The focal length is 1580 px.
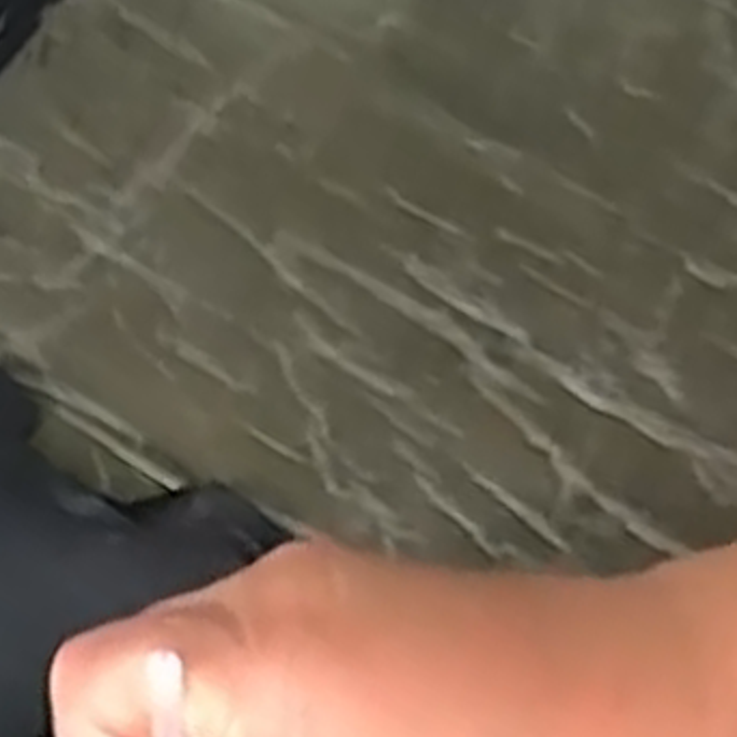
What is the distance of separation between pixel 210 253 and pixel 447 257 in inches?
2.68

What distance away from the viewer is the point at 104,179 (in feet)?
1.508

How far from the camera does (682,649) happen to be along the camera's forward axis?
0.964 ft

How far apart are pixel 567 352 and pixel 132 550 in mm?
135

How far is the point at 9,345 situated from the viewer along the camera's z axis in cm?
42.6

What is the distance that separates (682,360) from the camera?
439 mm

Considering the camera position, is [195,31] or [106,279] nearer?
[106,279]

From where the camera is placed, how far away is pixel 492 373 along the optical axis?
434 millimetres

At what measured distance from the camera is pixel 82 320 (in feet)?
1.412

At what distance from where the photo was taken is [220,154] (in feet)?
1.532

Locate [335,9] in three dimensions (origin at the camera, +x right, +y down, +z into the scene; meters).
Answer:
(-0.011, -0.117, 0.507)

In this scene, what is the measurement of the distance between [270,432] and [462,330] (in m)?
0.062

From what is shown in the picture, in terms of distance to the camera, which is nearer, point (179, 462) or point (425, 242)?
point (179, 462)

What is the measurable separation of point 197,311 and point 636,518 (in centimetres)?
13.0

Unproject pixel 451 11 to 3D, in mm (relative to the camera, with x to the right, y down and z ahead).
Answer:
(27, -116, 504)

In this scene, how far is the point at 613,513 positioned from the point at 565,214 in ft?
0.322

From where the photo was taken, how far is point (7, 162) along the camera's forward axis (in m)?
0.460

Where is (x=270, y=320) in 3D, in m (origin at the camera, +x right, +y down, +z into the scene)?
(-0.027, -0.014, 0.437)

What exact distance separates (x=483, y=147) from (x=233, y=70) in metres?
0.082

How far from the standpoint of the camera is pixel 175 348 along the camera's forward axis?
42.9 cm
